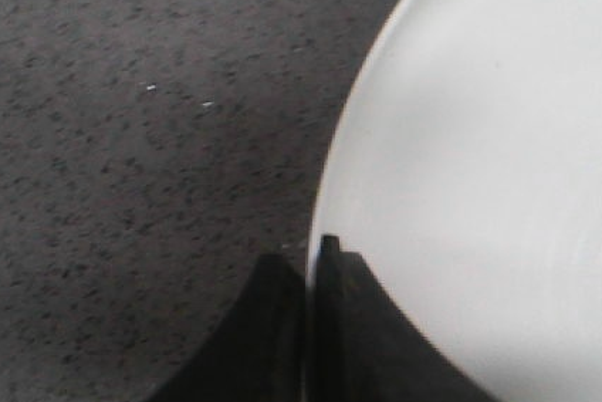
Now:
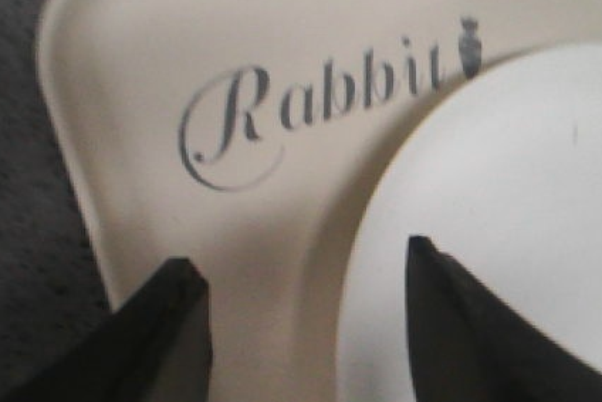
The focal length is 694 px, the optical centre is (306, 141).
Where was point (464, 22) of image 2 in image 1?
out of view
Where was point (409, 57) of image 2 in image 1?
out of view
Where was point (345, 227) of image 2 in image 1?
out of view
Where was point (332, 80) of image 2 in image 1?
out of view
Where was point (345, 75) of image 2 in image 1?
out of view
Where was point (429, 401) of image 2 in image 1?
on the gripper
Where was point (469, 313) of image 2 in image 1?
on the gripper
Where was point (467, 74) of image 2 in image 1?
out of view
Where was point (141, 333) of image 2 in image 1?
on the gripper
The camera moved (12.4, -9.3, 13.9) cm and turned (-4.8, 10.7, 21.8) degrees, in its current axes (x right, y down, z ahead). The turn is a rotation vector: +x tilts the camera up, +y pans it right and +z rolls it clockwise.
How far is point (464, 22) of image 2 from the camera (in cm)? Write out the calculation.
Same point in image 1: out of view, so can't triangulate
Estimated depth ~ 21.6 cm
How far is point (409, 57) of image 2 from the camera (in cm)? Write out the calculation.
Same point in image 1: out of view, so can't triangulate
Estimated depth ~ 20.9 cm
